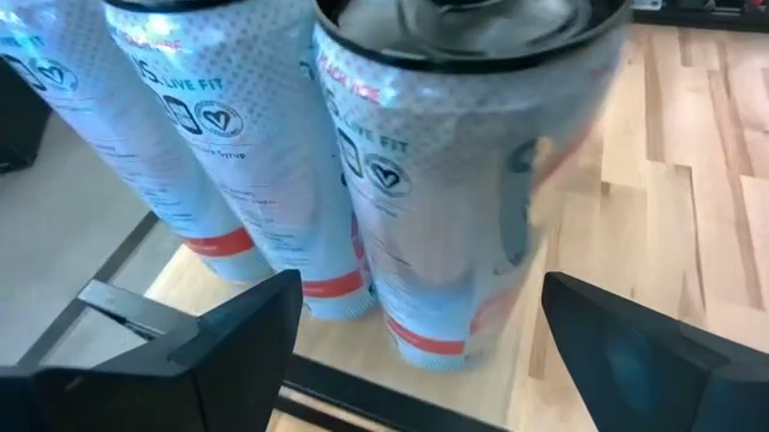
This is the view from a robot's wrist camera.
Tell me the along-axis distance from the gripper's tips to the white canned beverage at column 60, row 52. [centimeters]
0.9 cm
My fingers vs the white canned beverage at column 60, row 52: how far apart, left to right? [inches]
left 3.7 in
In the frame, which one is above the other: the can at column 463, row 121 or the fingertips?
the can at column 463, row 121
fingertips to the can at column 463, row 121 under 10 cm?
yes
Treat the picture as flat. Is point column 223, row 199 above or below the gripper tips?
above
